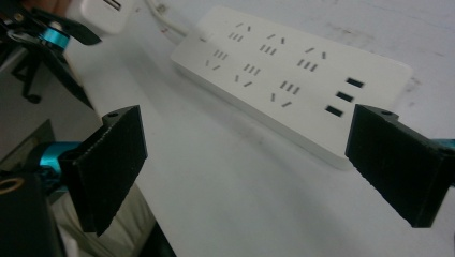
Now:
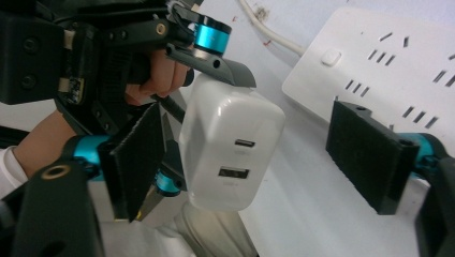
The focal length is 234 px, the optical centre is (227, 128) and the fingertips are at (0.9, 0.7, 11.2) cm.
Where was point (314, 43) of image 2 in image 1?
[196, 27]
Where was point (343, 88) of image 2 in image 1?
[212, 55]
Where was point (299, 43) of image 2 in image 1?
[187, 27]
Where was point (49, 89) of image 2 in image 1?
out of view
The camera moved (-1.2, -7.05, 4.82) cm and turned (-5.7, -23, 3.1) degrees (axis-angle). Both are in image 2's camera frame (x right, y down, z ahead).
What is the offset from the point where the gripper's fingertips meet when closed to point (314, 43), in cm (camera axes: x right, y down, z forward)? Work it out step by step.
Same point in image 1: (196, 27)
Lens distortion: small
Corrected for the turn = (196, 27) rotated by (5.7, 23, -3.1) degrees = (286, -6)
Shift in y = -6 - 43 = -49 px
Pixels from centre = -6 - 128 = -134 px
Depth = (focal length * move down - pixels from centre * move ahead) / shift = (234 * (-7.05) - (-134) * 4.82) / (-49) = (-1649.7 - (-645.88)) / (-49) = -1003.82 / (-49) = 20.5 cm
Right of the camera = (x - centre x) * depth / focal length = (314 - 227) * 20.5 / 234 = 7.6 cm
Down from the camera = (y - centre y) * depth / focal length = (43 - 128) * 20.5 / 234 = -7.4 cm
Offset = (right, down, depth) - fingertips = (7.6, -7.4, 20.5) - (0.9, 0.7, 11.2) = (6.7, -8.1, 9.3) cm
If I closed now, would that point be between the fingertips? no
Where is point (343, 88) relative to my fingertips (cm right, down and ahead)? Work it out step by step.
Same point in image 1: (212, 55)
Lens distortion: small
Corrected for the turn = (212, 55) rotated by (5.7, 23, -3.1) degrees = (305, 22)
Shift in y = 22 - 88 = -66 px
Pixels from centre = 22 - 128 = -106 px
Depth = (focal length * move down - pixels from centre * move ahead) / shift = (234 * (-7.05) - (-106) * 4.82) / (-66) = (-1649.7 - (-510.92)) / (-66) = -1138.78 / (-66) = 17.3 cm
Right of the camera = (x - centre x) * depth / focal length = (343 - 227) * 17.3 / 234 = 8.6 cm
Down from the camera = (y - centre y) * depth / focal length = (88 - 128) * 17.3 / 234 = -3.0 cm
Offset = (right, down, depth) - fingertips = (8.6, -3.0, 17.3) - (0.9, 0.7, 11.2) = (7.7, -3.7, 6.1) cm
If I closed now, would that point be between the fingertips? no
